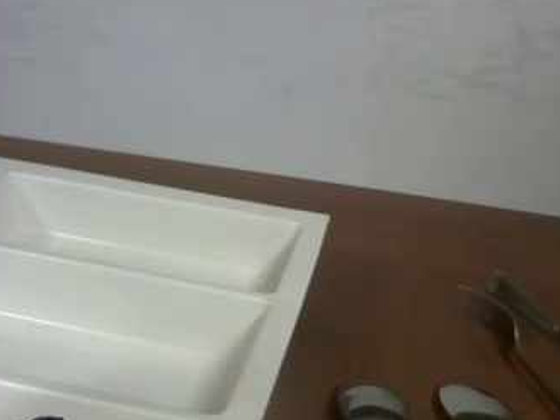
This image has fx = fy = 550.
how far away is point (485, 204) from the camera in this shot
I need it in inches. 23.7 inches.
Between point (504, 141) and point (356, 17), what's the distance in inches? 7.9 inches.
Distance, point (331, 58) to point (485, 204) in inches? 9.2 inches.
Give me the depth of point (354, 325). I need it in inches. 15.9 inches.
